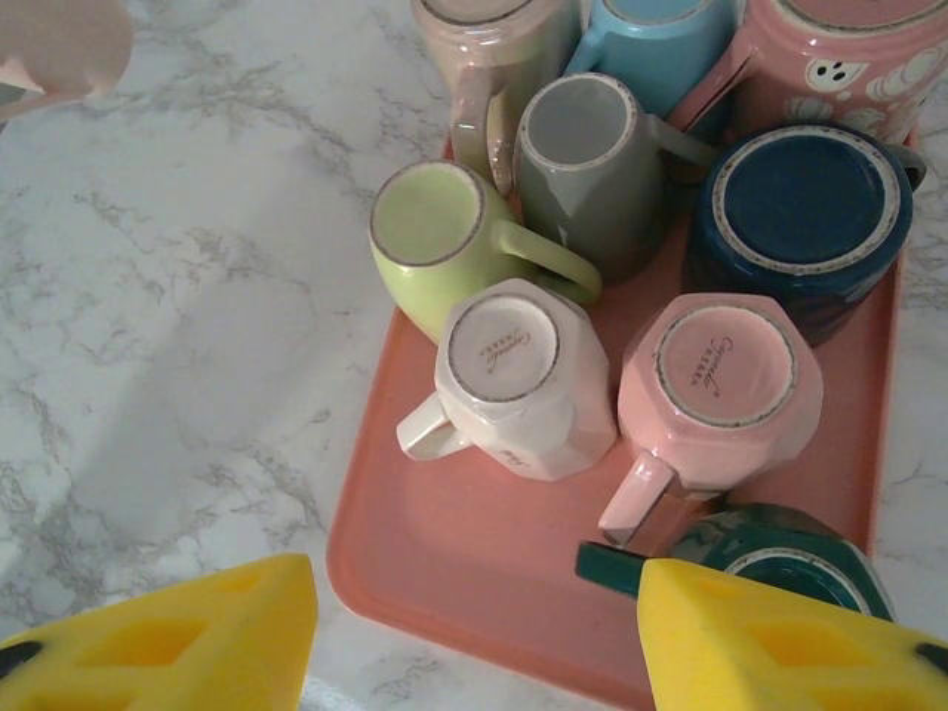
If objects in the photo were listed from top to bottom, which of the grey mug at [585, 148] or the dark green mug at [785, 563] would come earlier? The grey mug
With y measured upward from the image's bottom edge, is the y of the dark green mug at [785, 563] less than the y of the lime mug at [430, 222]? Yes
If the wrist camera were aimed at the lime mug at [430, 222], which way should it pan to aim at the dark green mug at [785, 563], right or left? Right
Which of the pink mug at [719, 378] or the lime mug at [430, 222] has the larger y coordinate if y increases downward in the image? The pink mug
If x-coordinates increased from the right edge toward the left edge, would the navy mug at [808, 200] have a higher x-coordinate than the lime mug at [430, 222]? No
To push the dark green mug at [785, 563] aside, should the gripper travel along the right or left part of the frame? Right
